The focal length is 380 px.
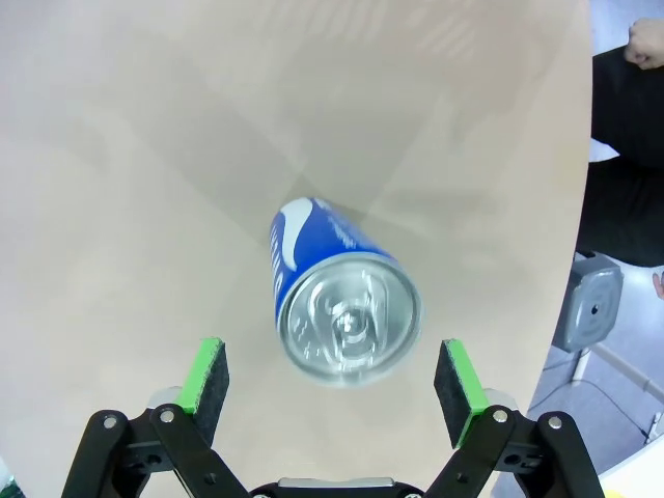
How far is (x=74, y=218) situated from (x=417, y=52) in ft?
0.85

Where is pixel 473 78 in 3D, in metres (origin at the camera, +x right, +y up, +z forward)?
(0.099, 0.126, 0.233)

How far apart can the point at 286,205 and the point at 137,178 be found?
0.10 metres

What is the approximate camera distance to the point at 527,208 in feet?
0.89

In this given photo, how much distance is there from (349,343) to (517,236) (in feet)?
0.69

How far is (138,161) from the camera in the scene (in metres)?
0.21

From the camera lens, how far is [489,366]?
1.018 ft

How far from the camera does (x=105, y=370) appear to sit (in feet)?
0.81

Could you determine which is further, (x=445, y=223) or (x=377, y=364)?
(x=445, y=223)

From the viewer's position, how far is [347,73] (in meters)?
0.22

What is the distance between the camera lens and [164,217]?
22.5 centimetres

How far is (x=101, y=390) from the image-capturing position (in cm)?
25.2

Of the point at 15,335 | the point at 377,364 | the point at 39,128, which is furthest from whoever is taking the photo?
the point at 15,335

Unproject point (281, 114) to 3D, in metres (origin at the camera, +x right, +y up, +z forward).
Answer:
(-0.032, 0.088, 0.220)

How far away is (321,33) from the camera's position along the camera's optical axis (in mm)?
209

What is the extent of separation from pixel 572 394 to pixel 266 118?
2.05 m

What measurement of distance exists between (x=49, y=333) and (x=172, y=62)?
0.22 m

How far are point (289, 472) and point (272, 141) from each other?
28.5 cm

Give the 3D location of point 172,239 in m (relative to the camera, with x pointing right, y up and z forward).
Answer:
(-0.105, 0.012, 0.230)

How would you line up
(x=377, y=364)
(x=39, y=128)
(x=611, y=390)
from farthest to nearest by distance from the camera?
(x=611, y=390), (x=39, y=128), (x=377, y=364)

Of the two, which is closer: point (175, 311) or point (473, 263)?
point (175, 311)

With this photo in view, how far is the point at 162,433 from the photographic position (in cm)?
8.2

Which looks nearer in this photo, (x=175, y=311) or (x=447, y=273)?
(x=175, y=311)
